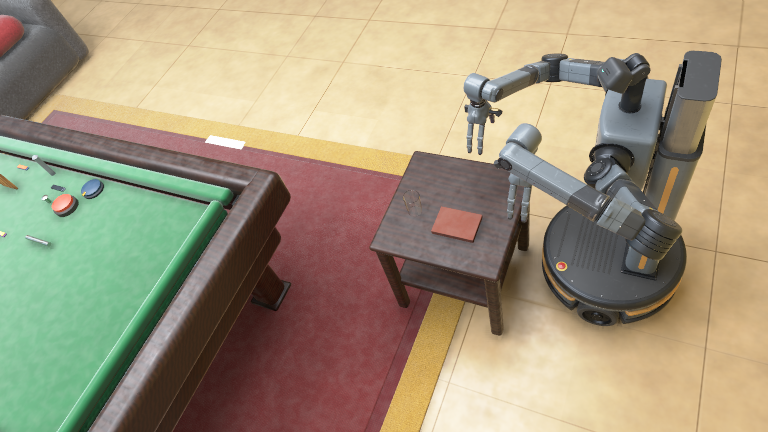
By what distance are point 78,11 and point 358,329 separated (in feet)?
15.424

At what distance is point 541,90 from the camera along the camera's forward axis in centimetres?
339.0

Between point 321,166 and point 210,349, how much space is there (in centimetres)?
155.2

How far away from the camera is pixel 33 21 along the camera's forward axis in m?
4.435

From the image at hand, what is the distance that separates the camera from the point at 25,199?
2.633 meters

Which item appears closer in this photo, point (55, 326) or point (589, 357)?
point (55, 326)

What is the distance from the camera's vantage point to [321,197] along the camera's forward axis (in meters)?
3.247

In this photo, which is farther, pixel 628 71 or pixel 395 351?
pixel 395 351

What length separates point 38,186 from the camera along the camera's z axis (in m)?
2.669

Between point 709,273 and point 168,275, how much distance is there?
2.387 meters

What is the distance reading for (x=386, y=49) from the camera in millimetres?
3956

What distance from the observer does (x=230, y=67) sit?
4.243m

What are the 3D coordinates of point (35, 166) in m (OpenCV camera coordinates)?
(-1.792, -0.255, 2.766)

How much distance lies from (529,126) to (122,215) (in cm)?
184.5

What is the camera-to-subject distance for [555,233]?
2.495 metres

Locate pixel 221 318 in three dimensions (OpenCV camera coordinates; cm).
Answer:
(-64.7, 40.8, 214.3)

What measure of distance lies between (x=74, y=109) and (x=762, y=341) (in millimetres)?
4801

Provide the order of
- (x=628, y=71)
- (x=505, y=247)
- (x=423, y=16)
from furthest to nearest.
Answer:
(x=423, y=16) → (x=505, y=247) → (x=628, y=71)

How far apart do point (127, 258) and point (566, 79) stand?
6.401ft

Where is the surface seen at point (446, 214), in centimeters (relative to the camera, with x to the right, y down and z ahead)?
(26.1, -0.6, 224.5)

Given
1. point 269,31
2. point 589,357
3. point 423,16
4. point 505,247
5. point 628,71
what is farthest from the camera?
point 269,31

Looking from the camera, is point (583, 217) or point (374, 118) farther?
point (374, 118)

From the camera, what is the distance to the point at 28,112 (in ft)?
14.385
